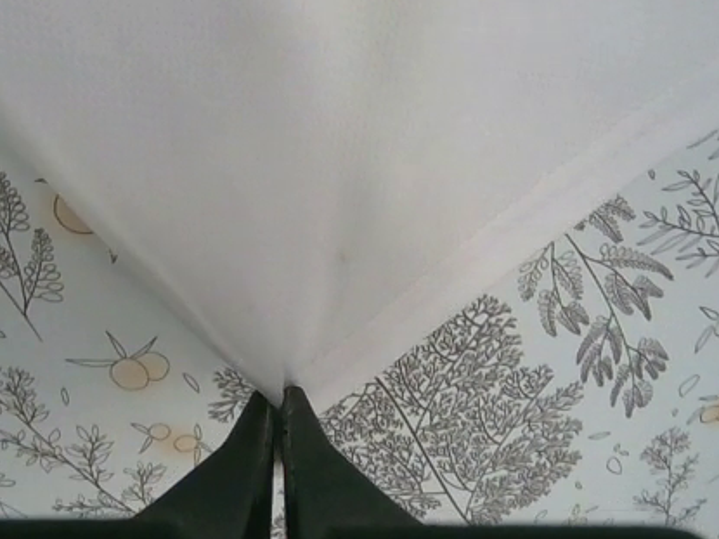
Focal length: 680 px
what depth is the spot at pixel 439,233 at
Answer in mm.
approx. 169 mm
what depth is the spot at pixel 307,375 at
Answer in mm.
approx. 183 mm
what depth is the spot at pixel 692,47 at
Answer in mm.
approx. 159 mm
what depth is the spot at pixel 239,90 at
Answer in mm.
approx. 136 mm
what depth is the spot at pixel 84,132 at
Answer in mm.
approx. 132 mm
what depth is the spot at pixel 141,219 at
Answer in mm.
approx. 145 mm
